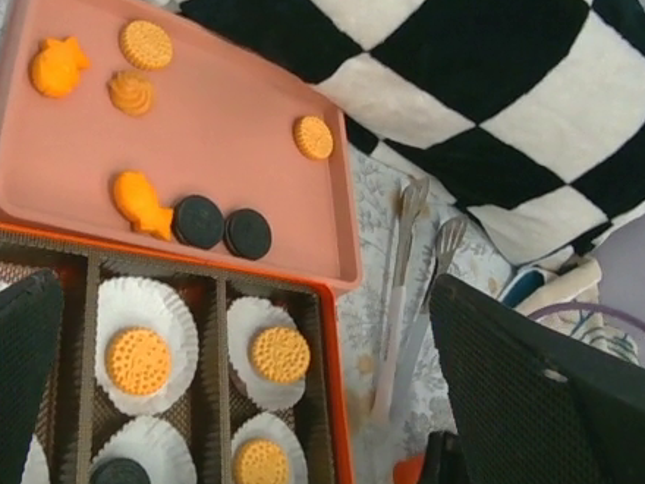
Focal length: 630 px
Q1. Which way, right or left, should a helper shove the white pleated paper liner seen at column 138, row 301, as seen by the camera, so the gap between it and the gripper grows?
A1. Left.

Q2. Scanning the photo from top to bottom, do you reach the black cookie seen at column 195, row 219 before the white pleated paper liner?
A2. Yes.

Q3. I want a half-size crop that excludes the white pleated paper liner. Which half do I discard, left or right?
A3. Left.

Q4. A person stands in front of the camera, facing it. Which of their hands, left or right, is nearer to the yellow cookie seen at column 138, row 358?
A4. Right.

